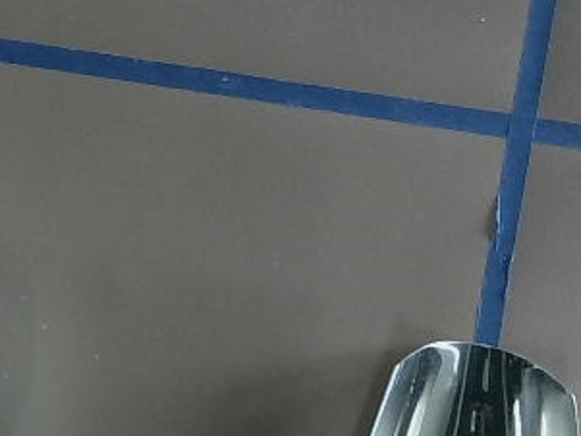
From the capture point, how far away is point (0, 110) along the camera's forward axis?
14.93 inches

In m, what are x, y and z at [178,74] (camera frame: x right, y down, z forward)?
(-0.046, -0.059, 0.375)

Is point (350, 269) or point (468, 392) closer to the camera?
point (468, 392)

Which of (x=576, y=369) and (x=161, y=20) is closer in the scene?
(x=576, y=369)

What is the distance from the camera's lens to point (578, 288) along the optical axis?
355 mm

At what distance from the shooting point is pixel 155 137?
0.37 m

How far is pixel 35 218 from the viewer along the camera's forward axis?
0.37 m

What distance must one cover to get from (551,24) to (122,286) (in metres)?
0.20

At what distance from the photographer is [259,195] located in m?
0.37

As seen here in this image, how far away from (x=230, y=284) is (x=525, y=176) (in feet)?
0.42

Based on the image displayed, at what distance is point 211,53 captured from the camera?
0.37 m

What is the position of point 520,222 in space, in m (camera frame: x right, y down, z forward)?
(0.093, 0.002, 0.359)

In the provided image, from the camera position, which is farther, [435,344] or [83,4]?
[83,4]

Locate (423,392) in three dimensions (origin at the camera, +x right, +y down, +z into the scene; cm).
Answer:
(5.1, 6.7, 34.0)

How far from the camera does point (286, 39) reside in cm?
37.2

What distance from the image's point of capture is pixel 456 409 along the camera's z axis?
0.34 meters

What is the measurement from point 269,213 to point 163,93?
6.7 cm

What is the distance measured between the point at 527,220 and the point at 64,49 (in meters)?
0.20

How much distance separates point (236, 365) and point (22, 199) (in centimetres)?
11.3

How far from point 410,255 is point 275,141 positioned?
0.07m

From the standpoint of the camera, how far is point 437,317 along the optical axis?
1.176 feet
